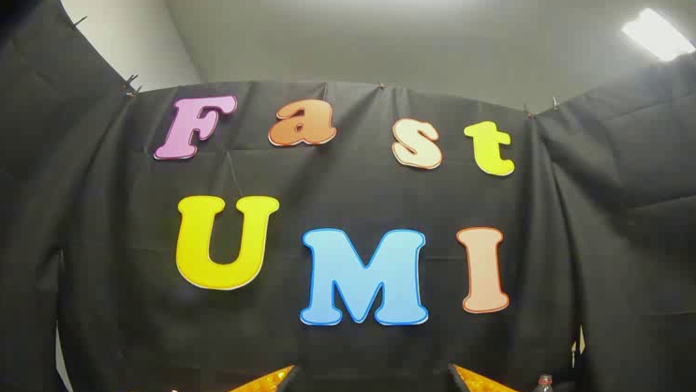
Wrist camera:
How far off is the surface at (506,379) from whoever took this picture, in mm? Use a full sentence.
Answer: From where the picture was taken, the surface at (506,379) is about 676 millimeters away.
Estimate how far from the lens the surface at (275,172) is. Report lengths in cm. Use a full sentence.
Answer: The z-distance from the camera to the surface at (275,172) is 96.7 centimeters.
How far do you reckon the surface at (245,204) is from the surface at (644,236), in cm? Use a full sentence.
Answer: The distance of the surface at (245,204) from the surface at (644,236) is about 119.6 centimeters.
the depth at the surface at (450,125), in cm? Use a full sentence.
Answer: The surface at (450,125) appears at a camera distance of 115.4 centimeters.
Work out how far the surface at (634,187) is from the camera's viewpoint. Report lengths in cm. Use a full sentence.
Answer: The camera is separated from the surface at (634,187) by 63.5 centimeters.
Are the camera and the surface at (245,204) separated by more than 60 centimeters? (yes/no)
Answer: Yes.
